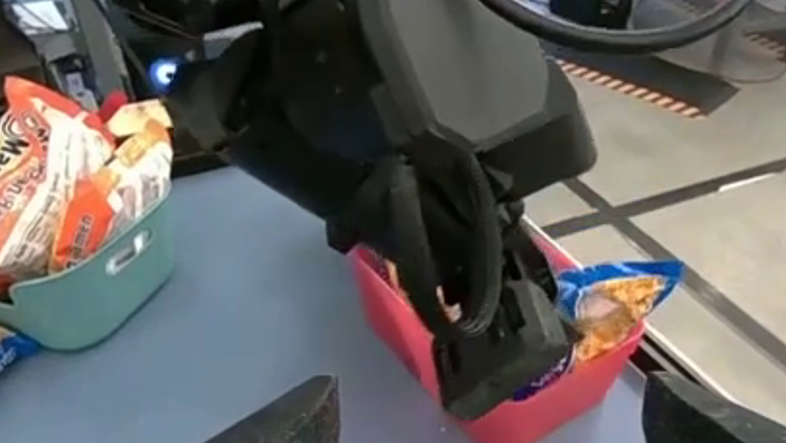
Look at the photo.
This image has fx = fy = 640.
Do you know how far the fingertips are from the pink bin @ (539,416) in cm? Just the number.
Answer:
28.5
